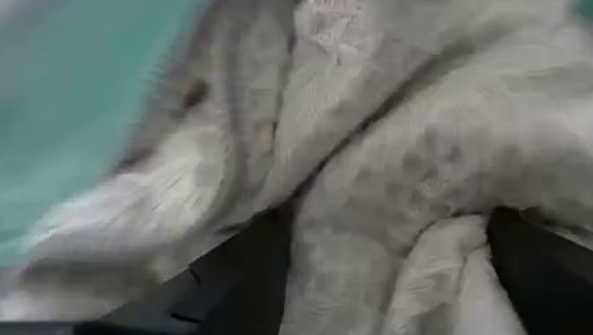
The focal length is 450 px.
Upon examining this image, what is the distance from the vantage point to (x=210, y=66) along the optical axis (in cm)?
10.4

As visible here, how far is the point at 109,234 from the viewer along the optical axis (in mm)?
101

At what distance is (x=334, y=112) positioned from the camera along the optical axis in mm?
94

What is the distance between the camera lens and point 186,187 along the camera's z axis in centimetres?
10.2

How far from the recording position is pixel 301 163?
0.322ft

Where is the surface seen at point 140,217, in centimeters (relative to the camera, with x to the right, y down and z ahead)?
(-3.3, 1.1, 10.1)

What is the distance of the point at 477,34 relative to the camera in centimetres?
9.5

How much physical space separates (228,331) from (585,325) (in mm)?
54

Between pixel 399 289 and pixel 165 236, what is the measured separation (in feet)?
0.167

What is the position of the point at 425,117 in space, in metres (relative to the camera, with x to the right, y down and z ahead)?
(0.027, -0.010, 0.090)

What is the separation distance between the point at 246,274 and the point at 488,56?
0.224ft

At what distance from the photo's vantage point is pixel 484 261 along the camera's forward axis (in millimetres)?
88

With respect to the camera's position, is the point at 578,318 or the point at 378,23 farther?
the point at 378,23

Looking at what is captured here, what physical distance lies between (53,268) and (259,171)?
50 millimetres

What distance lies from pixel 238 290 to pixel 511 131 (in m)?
0.059

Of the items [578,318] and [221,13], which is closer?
[578,318]

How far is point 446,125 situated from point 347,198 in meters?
0.025

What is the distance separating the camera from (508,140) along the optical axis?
8.6cm

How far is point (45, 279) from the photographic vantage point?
0.107m

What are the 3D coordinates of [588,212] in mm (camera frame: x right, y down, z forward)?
(59, 9, 86)
